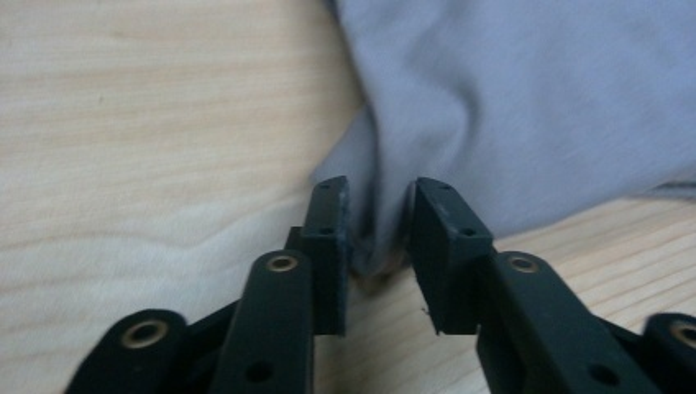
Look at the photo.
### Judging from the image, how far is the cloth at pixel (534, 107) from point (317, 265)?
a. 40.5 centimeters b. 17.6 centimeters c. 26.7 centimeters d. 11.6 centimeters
d

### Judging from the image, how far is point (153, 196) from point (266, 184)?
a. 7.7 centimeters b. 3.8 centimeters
b

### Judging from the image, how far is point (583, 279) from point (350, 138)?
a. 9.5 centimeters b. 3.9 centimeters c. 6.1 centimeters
a

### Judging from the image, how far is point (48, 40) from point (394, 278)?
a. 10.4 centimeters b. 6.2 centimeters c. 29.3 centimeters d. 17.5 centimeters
d

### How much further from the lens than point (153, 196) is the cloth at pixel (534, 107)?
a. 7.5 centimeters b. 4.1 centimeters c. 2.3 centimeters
c

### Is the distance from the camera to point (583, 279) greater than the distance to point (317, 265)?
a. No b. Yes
b

